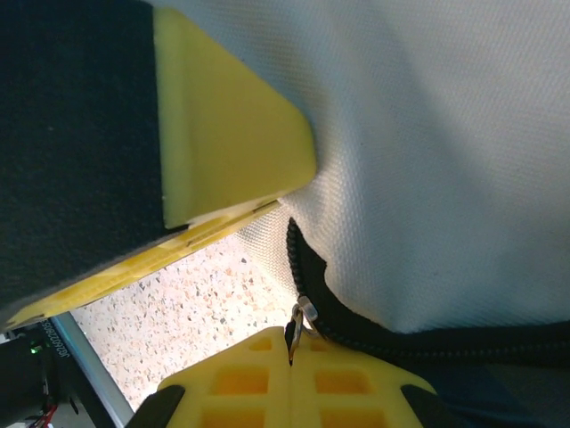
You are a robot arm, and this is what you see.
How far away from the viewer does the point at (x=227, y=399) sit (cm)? Roughly 6 centimetres.
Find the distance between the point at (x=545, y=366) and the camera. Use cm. Depth: 8 centimetres.
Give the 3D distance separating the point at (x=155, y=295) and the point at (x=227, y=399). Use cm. That's roughly 16 centimetres.
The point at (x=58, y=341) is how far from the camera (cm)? Its depth is about 28 centimetres.
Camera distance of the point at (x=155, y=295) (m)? Around 0.20 metres.
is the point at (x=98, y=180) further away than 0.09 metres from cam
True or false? false
